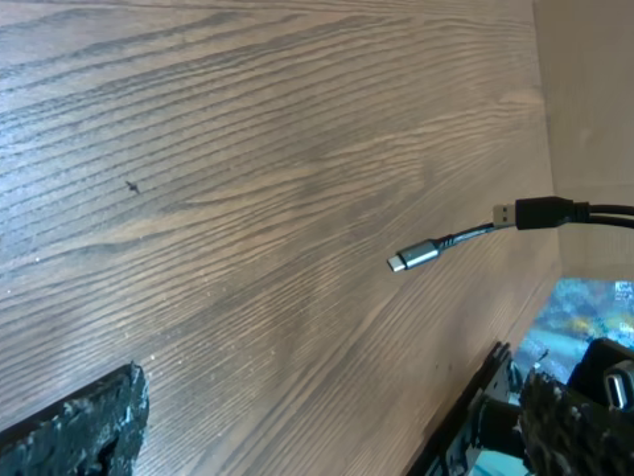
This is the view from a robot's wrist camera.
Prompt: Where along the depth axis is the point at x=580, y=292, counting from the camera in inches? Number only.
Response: 37.9

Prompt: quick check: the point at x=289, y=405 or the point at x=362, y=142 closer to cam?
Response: point at x=289, y=405

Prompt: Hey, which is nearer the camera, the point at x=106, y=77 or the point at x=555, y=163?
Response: point at x=106, y=77

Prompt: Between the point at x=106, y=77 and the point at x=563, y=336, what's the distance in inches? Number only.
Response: 43.9

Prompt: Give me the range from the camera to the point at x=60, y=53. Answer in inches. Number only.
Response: 9.3

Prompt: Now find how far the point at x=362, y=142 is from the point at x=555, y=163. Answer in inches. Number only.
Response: 26.4

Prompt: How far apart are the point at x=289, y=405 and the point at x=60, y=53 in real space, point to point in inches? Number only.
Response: 11.4

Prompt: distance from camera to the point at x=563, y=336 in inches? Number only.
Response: 40.3

